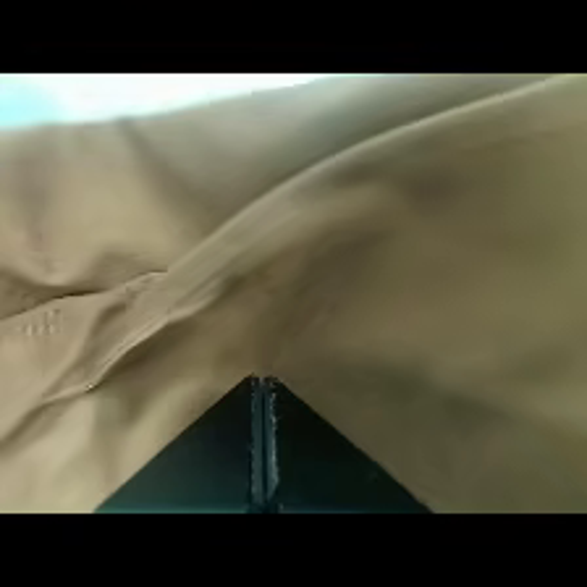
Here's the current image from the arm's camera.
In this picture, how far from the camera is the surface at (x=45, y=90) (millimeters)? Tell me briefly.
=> Roughly 184 millimeters from the viewpoint.
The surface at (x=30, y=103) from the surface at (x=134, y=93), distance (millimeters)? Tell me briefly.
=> 32 millimeters or so.
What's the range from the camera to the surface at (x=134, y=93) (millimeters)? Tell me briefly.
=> About 197 millimeters.
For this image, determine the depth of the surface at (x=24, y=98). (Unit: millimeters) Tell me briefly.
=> 182 millimeters, roughly.
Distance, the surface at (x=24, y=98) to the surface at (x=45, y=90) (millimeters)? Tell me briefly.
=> Somewhere around 7 millimeters.
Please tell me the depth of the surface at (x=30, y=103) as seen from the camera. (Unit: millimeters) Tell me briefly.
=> It's 183 millimeters away.
